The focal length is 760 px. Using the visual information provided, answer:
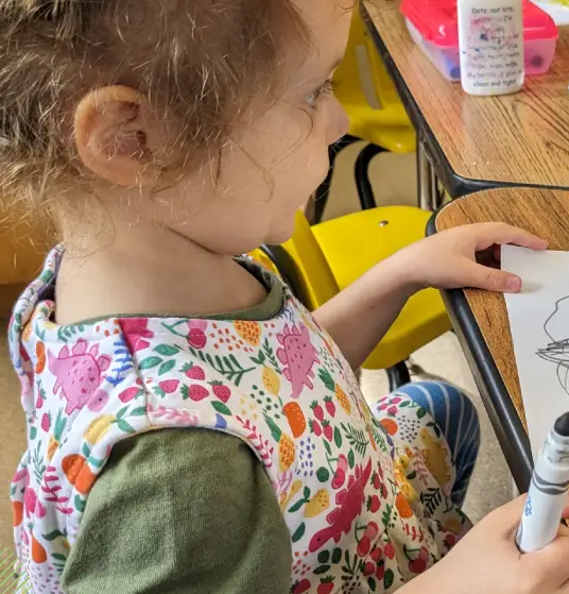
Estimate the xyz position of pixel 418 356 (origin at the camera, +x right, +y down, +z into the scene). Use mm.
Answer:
(302, 134, 1730)

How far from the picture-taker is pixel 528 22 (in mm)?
1125

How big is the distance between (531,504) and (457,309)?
0.28 m

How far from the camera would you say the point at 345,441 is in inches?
26.2

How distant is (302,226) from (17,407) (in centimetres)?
98

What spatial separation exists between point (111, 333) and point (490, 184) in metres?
0.51

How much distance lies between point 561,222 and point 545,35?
43 cm

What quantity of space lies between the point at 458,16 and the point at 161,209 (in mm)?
671

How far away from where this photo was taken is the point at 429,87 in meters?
1.13

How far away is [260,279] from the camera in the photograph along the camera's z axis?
2.45 feet

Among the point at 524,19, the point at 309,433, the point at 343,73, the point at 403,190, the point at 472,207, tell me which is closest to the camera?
the point at 309,433

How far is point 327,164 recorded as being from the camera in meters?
0.65

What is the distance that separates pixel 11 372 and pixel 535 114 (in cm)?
132

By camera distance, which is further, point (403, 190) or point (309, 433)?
point (403, 190)

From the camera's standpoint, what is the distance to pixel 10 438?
1624 millimetres

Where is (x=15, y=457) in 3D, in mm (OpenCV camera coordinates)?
(-558, 332, 1572)

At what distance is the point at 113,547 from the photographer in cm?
49

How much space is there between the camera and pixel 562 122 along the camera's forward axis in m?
0.99

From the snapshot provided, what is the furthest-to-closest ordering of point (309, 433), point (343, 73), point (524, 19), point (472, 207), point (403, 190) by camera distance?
1. point (403, 190)
2. point (343, 73)
3. point (524, 19)
4. point (472, 207)
5. point (309, 433)

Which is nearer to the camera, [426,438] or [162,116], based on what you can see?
[162,116]

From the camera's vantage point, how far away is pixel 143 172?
536mm

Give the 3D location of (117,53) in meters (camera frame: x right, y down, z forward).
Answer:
(-0.11, -0.15, 0.48)

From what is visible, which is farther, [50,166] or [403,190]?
[403,190]
